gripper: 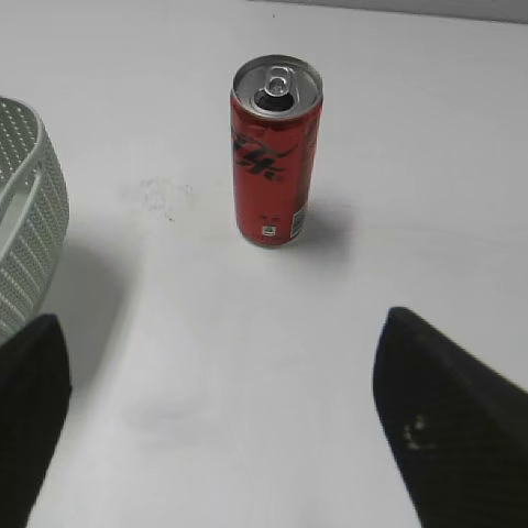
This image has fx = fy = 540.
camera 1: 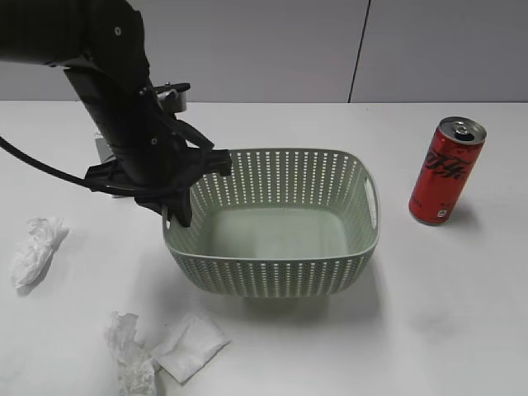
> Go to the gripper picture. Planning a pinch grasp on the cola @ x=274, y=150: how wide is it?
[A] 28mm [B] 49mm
B
